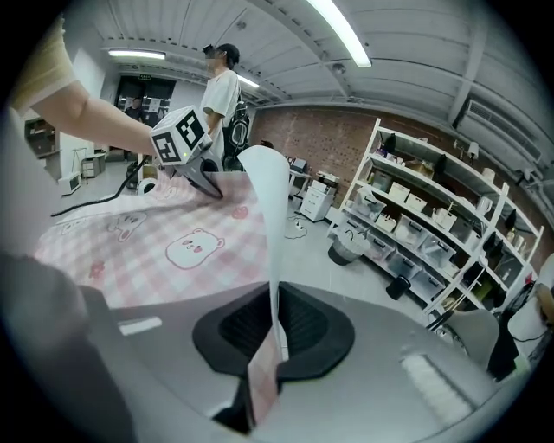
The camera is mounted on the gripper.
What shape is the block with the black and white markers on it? It is a cube.
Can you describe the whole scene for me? This is a wide, fisheye view of a workshop-like room with long ceiling lights and a brick wall at the back. In the foreground, a black gripper holds the edge of a pink and white checked sheet, while an arm on the left reaches toward a second gripper with a patterned cube on it. A person in a white shirt stands behind, and white shelves full of containers are on the right.
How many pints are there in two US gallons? There are 16 pints in two US gallons.
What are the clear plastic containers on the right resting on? They are on the white shelves.
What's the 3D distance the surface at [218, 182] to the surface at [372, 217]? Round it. Somewhere around 1.9 meters.
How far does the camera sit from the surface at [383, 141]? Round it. The depth is 1.7 meters.
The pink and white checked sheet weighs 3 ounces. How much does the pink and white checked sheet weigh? 3 ounces
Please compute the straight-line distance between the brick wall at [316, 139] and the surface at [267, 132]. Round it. That's roughly 2.0 meters.
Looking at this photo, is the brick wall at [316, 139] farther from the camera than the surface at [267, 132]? No.
